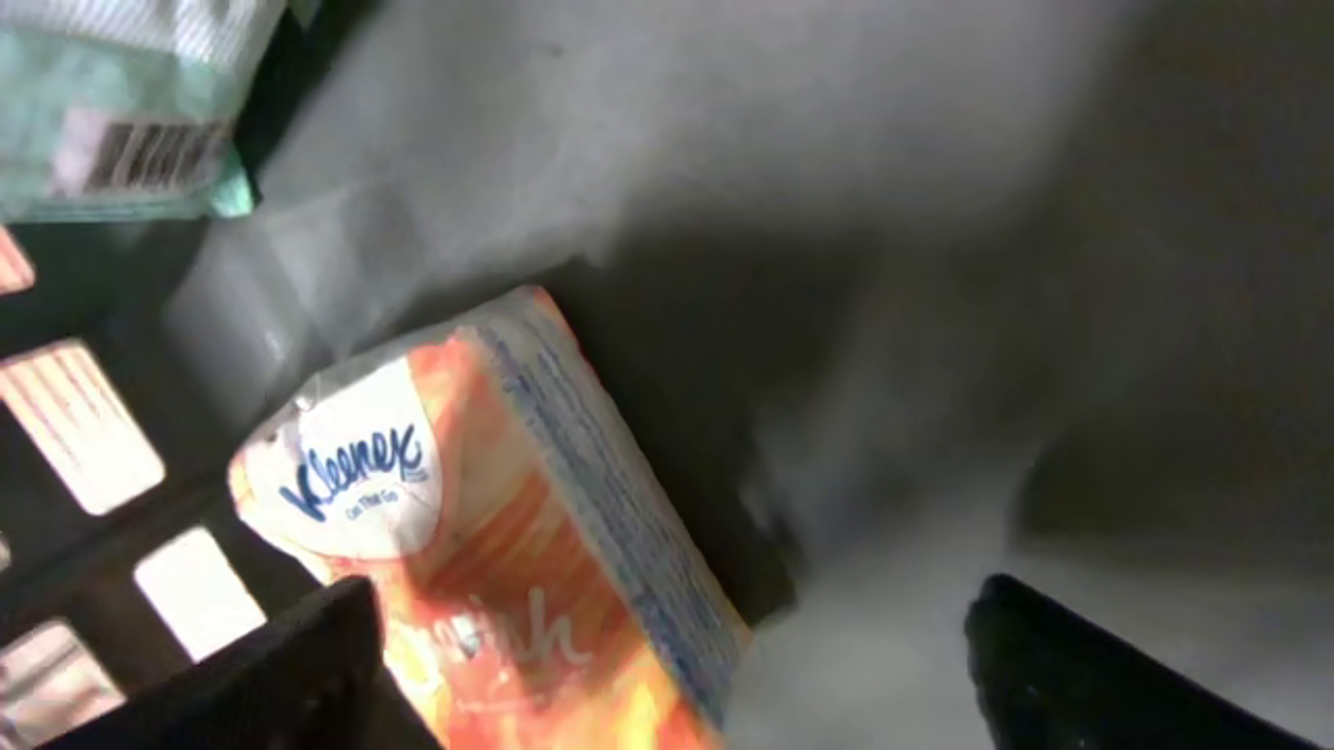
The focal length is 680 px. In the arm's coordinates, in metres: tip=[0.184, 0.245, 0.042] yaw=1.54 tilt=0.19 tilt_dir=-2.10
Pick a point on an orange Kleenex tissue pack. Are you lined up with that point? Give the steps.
Orange Kleenex tissue pack: pixel (480, 563)
Going straight down, the gripper lands at: (669, 602)
Offset right in the picture: about -0.025 m
Offset up in the picture: about 0.008 m
Picture right, in the arm's axes = (cos(yaw), sin(yaw)) = (cos(1.54), sin(1.54)) = (0.031, 1.000)
Picture up, in the arm's axes = (-sin(yaw), cos(yaw)) = (-1.000, 0.031)
Move = offset right * picture right + offset up * picture up = -0.025 * (0.031, 1.000) + 0.008 * (-1.000, 0.031) = (-0.009, -0.025) m
Goal = tip + move = (0.184, 0.245) + (-0.009, -0.025) = (0.175, 0.220) m
Distance to move = sqrt((-0.009)^2 + (-0.025)^2) = 0.027 m
Lined up (within 0.02 m)? 0.027 >= 0.02, so no
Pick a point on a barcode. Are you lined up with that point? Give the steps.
Barcode: pixel (163, 157)
Going straight down, the gripper lands at: (669, 602)
Offset right in the picture: about -0.068 m
Offset up in the picture: about 0.060 m
Picture right, in the arm's axes = (cos(yaw), sin(yaw)) = (cos(1.54), sin(1.54)) = (0.031, 1.000)
Picture up, in the arm's axes = (-sin(yaw), cos(yaw)) = (-1.000, 0.031)
Move = offset right * picture right + offset up * picture up = -0.068 * (0.031, 1.000) + 0.060 * (-1.000, 0.031) = (-0.062, -0.066) m
Goal = tip + move = (0.184, 0.245) + (-0.062, -0.066) = (0.122, 0.179) m
Distance to move = sqrt((-0.062)^2 + (-0.066)^2) = 0.091 m
Lined up (within 0.02 m)? 0.091 >= 0.02, so no
